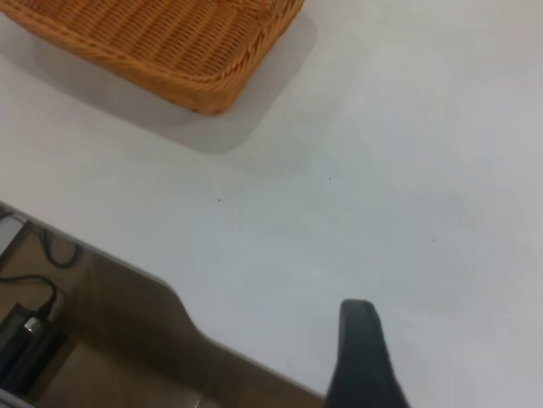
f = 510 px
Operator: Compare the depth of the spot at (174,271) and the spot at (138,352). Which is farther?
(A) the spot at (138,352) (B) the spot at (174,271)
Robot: (A) the spot at (138,352)
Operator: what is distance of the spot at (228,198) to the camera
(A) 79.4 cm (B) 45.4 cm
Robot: (B) 45.4 cm
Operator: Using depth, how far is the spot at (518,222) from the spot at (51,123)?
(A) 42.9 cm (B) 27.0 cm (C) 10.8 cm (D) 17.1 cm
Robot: (A) 42.9 cm
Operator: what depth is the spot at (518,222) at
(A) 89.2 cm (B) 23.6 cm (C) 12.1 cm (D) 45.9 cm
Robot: (D) 45.9 cm
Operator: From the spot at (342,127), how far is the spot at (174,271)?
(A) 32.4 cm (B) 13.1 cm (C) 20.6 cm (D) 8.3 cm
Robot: (C) 20.6 cm
